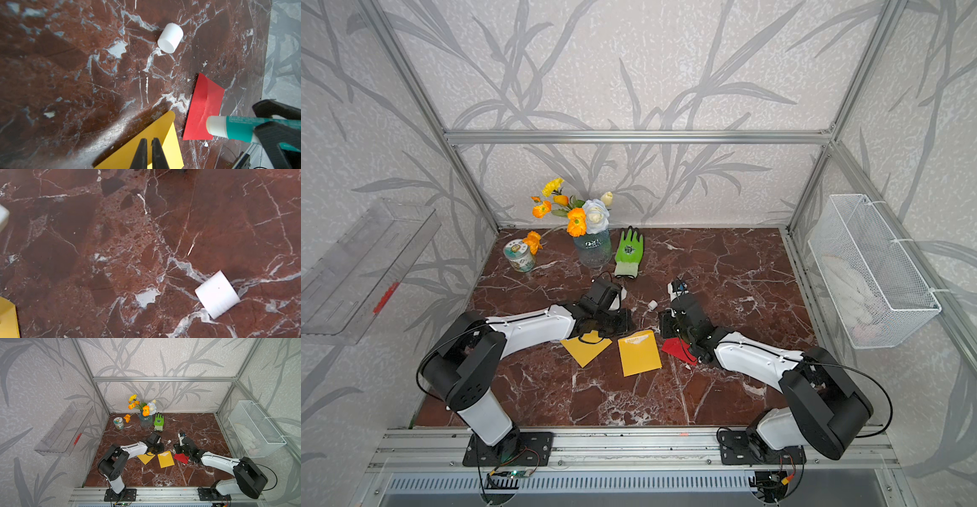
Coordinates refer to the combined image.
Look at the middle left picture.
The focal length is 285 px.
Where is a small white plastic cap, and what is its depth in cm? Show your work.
Position in the image: (216, 294)
Endpoints: (206, 280), (227, 310)
Size in pixels = sqrt((227 - 206)^2 + (310 - 280)^2) = 37 px
True size: about 2.3 cm
Distance = focal length * true size / size in pixels = 285 * 2.3 / 37 = 17.7 cm
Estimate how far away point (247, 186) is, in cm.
23.8
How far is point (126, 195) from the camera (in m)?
0.28
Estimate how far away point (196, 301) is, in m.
0.21
